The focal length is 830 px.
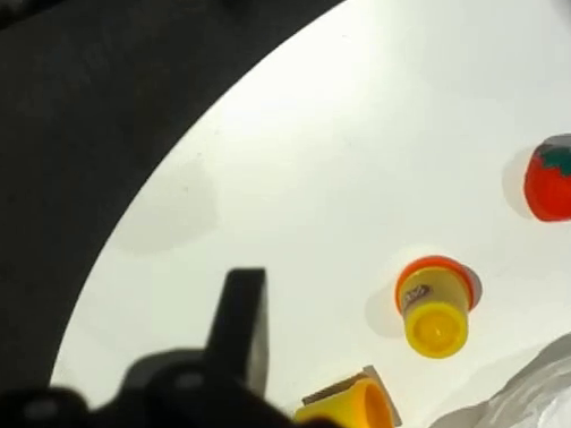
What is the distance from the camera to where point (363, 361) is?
57.0 centimetres

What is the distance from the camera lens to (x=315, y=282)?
0.56 m

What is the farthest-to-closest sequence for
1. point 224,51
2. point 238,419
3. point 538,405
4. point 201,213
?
point 224,51
point 201,213
point 538,405
point 238,419

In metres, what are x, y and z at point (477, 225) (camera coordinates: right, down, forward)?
(0.123, 0.008, 0.524)

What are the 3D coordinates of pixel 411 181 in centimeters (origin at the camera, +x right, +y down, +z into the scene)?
(8.0, -2.1, 52.1)

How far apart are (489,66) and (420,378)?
0.22 meters

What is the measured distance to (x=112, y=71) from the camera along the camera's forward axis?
1.26m

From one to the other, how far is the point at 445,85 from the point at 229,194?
0.510 feet

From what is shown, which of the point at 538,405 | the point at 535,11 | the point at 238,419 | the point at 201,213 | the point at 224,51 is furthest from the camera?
the point at 224,51

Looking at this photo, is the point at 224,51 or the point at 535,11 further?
the point at 224,51

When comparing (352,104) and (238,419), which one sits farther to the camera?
(352,104)

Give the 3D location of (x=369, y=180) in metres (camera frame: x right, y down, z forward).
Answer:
(0.054, -0.021, 0.525)

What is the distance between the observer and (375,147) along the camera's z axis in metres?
0.52

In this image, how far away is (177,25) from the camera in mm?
1220

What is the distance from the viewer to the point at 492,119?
0.50m

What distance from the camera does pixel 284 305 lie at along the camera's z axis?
1.853 ft

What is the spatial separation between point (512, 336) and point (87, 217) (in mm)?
939

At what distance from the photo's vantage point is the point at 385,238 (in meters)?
0.54

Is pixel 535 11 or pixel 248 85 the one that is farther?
pixel 248 85

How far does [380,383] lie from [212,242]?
0.15m

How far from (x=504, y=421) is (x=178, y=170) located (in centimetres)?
27.2

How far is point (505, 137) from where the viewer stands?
50.2cm

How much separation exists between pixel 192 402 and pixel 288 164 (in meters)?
0.42
